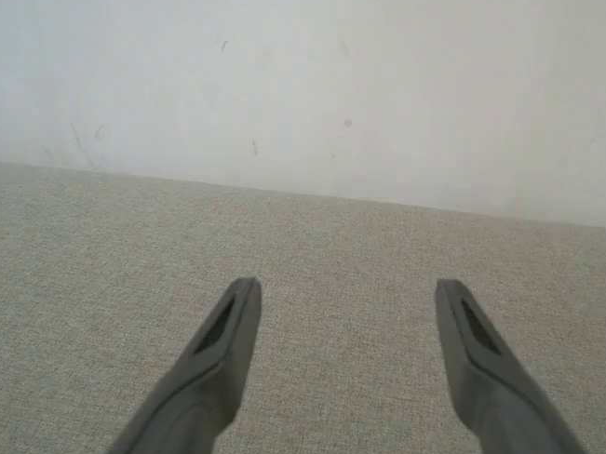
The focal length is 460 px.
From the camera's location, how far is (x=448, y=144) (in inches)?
21.99

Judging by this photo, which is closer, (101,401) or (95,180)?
(101,401)

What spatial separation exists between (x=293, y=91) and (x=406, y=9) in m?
0.162

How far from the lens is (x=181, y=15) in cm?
55.9

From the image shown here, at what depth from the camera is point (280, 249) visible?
391mm

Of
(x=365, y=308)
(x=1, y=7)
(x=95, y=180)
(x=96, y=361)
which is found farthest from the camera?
(x=1, y=7)

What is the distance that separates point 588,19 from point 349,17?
25.2 cm

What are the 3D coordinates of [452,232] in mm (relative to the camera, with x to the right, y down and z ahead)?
(142, 5, 429)

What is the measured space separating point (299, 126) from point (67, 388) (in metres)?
0.412

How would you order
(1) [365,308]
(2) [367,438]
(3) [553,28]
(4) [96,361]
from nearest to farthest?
(2) [367,438] < (4) [96,361] < (1) [365,308] < (3) [553,28]

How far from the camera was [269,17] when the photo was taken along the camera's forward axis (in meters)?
0.534

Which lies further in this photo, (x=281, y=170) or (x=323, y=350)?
(x=281, y=170)

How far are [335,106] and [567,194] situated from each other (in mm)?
312

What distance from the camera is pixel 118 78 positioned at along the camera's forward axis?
0.625 m

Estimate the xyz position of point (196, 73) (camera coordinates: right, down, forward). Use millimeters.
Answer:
(-131, -192, 592)

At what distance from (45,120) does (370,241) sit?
21.05 inches

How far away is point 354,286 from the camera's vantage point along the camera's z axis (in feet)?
1.138

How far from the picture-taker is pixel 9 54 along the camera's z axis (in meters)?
0.645

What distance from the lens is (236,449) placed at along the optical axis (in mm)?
238

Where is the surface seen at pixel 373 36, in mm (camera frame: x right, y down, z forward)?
(79, -215, 516)

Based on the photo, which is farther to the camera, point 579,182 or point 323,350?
point 579,182

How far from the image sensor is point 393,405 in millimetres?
257

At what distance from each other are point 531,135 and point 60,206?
0.512 m
